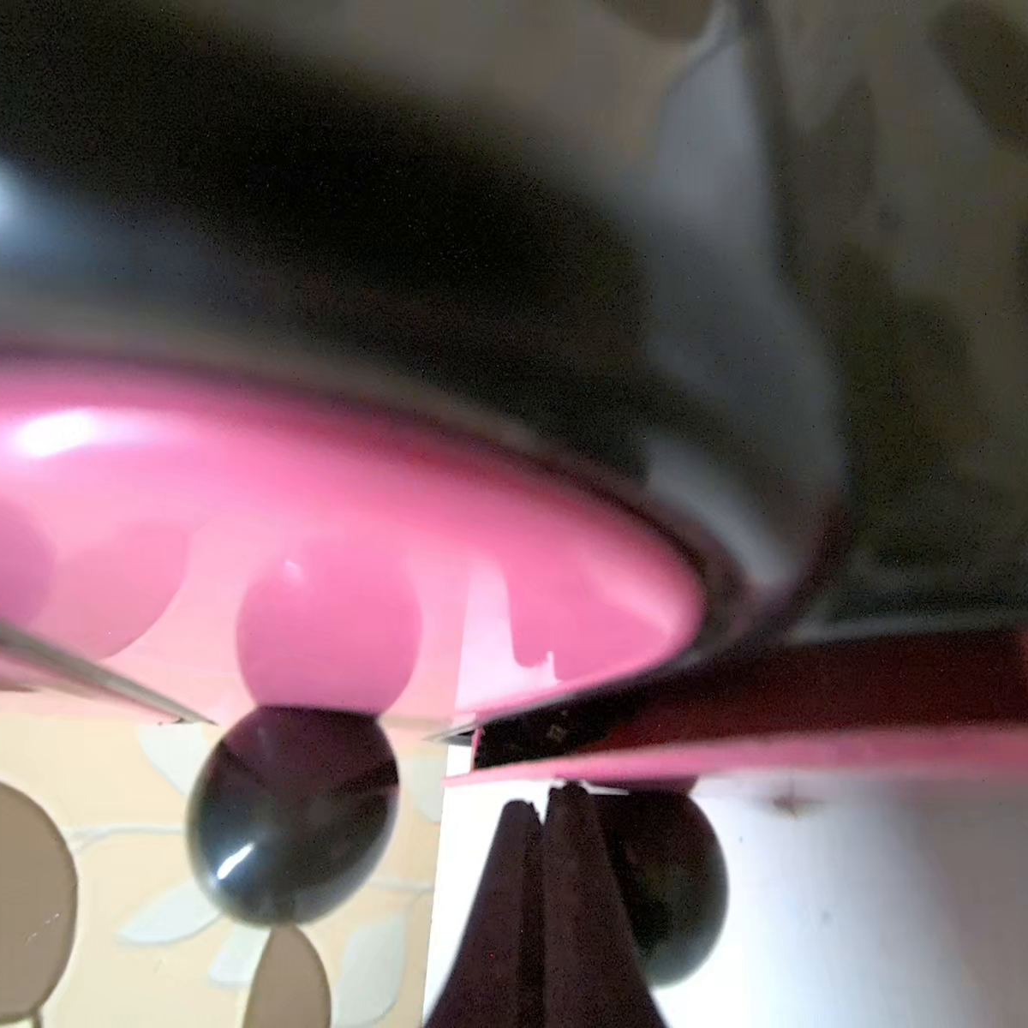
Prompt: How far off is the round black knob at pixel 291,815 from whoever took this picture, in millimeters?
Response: approx. 78 millimeters

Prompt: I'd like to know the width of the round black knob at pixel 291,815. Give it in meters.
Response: approx. 0.029 meters

